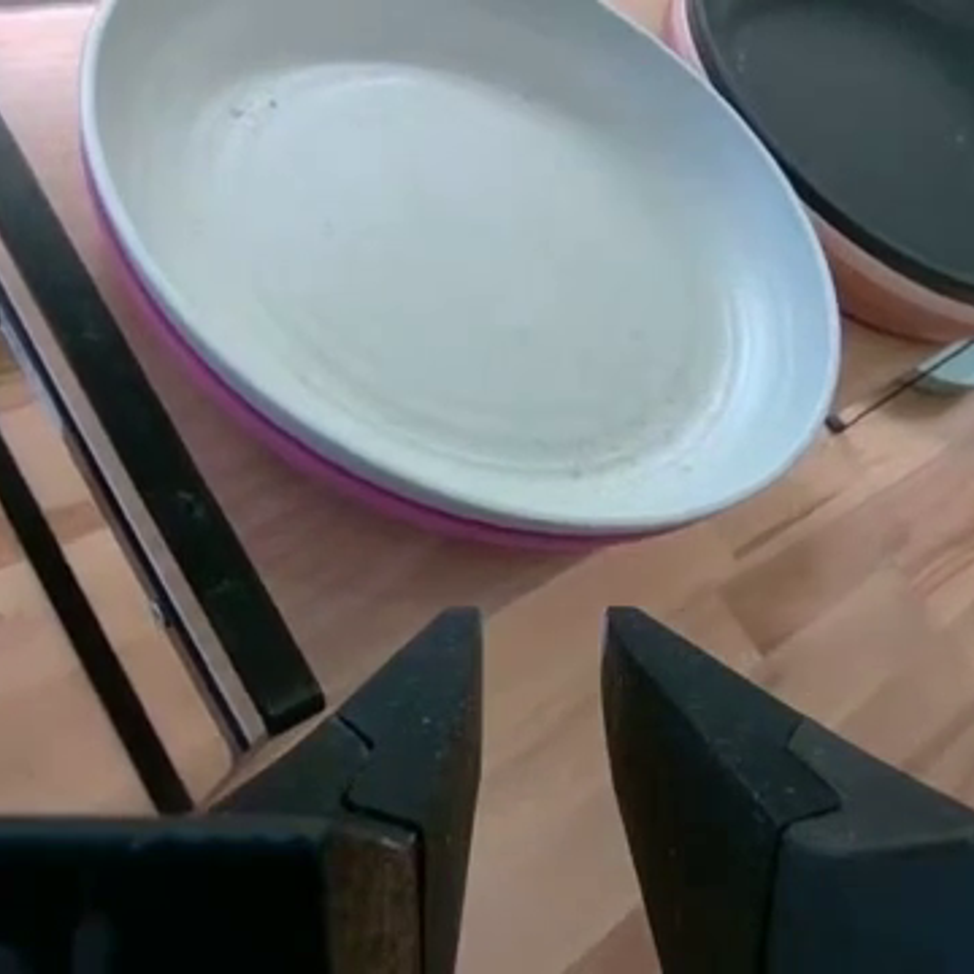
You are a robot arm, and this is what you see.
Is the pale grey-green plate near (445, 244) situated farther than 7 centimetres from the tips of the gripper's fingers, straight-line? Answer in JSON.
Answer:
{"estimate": true}
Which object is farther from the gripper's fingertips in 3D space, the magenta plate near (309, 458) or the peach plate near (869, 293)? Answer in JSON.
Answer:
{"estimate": "peach plate"}
